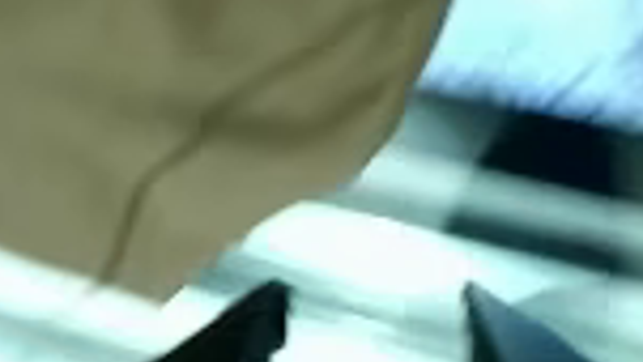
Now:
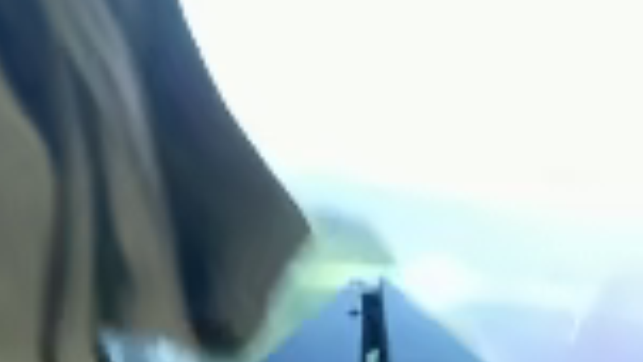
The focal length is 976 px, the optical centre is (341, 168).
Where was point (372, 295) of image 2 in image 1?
on the gripper
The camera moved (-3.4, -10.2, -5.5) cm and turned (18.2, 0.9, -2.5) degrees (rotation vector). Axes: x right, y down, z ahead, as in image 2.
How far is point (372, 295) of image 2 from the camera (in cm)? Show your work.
In image 1: it moves with the camera, so can't triangulate
Depth: about 15.7 cm
